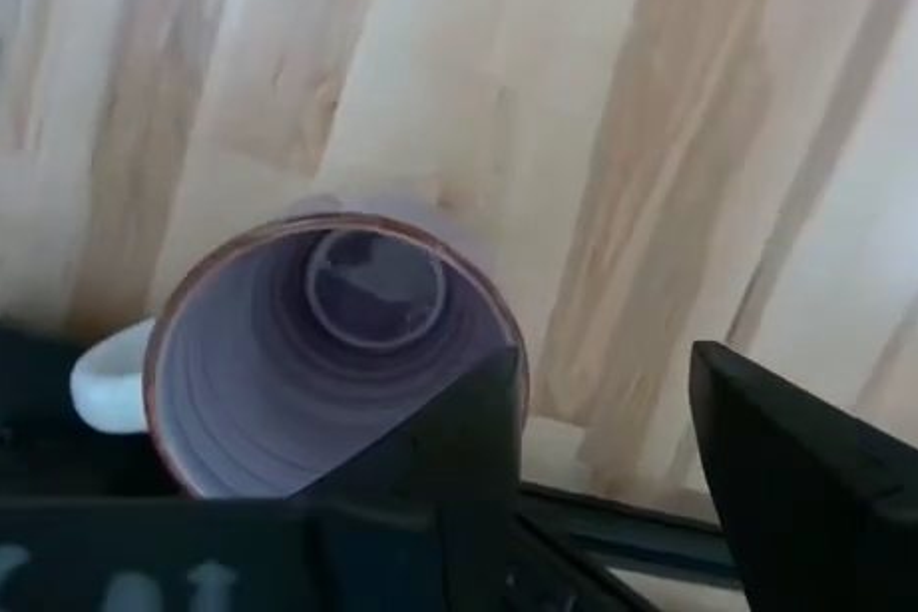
**fingertips—the lavender mug distance, in centimetres?**
15.0cm, roughly.

